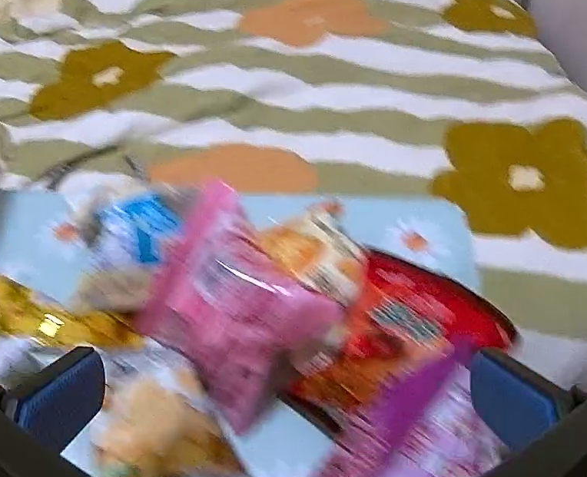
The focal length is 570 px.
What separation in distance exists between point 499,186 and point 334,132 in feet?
0.82

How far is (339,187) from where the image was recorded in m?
0.76

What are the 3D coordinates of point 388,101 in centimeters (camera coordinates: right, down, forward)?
(15.1, -21.6, 88.0)

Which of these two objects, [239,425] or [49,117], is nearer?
[239,425]

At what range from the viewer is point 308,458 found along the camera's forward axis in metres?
0.34

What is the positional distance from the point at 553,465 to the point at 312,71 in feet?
2.99

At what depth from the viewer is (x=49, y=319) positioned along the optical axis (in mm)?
337

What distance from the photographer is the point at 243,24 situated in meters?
1.02

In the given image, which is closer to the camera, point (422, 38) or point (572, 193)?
point (572, 193)

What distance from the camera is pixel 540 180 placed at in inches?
29.75

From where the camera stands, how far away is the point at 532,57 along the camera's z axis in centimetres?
97.4

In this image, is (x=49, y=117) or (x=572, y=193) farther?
(x=49, y=117)

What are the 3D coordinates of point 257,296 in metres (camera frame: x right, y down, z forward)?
(-0.020, 0.032, 0.317)

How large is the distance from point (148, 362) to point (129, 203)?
0.12 meters

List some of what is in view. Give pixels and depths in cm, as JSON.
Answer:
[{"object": "pink bag", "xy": [237, 305], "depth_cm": 31.8}]

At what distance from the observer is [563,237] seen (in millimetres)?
689

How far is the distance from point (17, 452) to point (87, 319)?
0.969ft

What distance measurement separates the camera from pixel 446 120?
85.1cm
